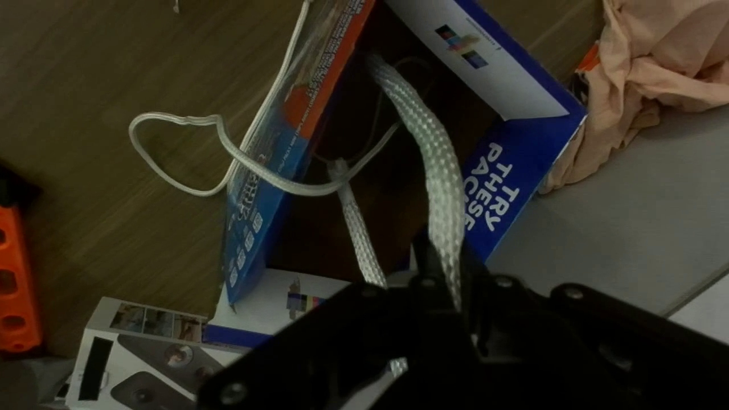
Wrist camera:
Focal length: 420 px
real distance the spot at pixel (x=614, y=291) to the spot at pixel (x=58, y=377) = 25 in
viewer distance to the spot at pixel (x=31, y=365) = 20 in
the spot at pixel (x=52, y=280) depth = 19 in
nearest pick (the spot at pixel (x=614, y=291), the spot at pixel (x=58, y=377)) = The spot at pixel (x=614, y=291)
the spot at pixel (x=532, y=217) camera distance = 22 in
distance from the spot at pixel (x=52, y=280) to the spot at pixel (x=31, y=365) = 5 in
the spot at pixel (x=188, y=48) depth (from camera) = 16 in
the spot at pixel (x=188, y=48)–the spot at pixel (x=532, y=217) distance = 18 in
